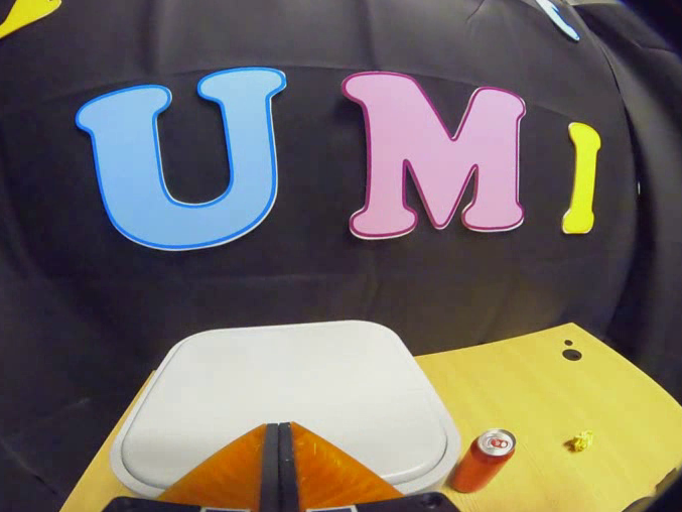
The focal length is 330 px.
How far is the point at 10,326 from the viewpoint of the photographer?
0.377 meters

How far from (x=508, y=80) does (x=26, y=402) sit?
1.289 m

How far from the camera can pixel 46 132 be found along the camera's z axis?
1.037 ft

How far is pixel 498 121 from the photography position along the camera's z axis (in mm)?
487

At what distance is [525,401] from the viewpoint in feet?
1.643

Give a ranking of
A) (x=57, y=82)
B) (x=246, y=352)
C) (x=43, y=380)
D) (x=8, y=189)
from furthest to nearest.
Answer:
(x=43, y=380) → (x=8, y=189) → (x=57, y=82) → (x=246, y=352)

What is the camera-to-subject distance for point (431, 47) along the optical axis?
431 millimetres

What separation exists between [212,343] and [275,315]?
29.1 centimetres

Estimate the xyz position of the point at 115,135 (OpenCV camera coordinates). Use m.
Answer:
(-0.318, -0.211, 0.357)

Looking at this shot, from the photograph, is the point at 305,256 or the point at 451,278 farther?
the point at 451,278

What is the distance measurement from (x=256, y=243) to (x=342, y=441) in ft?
1.282

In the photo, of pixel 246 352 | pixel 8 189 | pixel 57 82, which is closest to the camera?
pixel 246 352

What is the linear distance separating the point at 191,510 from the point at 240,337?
229 mm

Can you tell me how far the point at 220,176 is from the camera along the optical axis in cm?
43.4

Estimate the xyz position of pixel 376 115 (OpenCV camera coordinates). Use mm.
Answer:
(64, -246, 458)

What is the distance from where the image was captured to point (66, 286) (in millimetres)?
436

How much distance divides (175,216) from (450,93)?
1.656 feet

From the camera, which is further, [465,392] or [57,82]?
[465,392]

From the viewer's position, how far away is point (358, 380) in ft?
0.704

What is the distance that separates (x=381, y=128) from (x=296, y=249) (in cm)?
26.0

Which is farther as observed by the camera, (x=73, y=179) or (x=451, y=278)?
(x=451, y=278)

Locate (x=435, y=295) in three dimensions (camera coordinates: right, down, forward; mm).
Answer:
(188, 85, 611)

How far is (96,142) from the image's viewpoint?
0.351 metres
